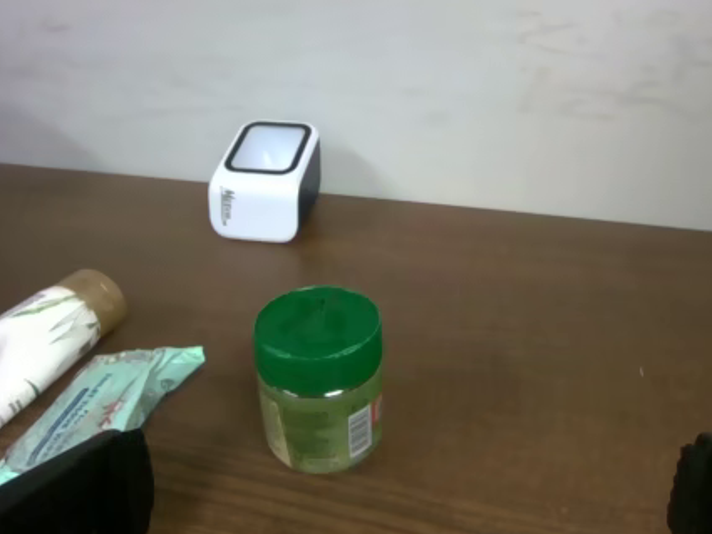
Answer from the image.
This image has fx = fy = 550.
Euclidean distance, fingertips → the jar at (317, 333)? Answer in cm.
18.5cm

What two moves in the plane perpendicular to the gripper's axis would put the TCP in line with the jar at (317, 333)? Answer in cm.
left: 4.5cm, down: 7.5cm

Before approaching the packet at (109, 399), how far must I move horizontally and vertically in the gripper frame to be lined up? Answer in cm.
left: 16.0cm, down: 11.7cm

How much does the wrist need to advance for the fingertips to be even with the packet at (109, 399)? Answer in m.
0.162m

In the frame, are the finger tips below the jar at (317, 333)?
yes

